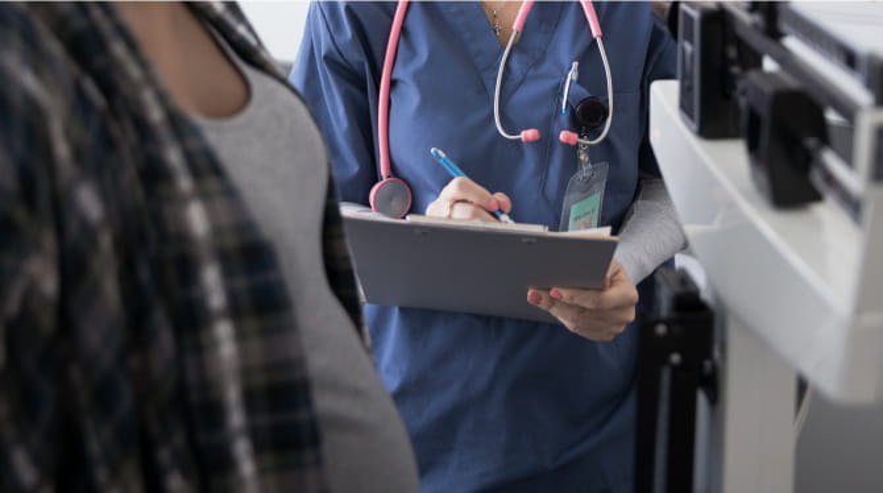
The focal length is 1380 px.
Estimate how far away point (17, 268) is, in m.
1.030
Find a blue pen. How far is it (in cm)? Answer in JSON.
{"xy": [460, 173], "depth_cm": 165.5}
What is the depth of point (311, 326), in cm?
123.0
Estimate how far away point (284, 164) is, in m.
1.214
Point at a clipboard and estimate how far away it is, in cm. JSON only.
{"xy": [469, 262], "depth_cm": 152.3}
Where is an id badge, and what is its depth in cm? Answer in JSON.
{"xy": [584, 195], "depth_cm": 169.2}
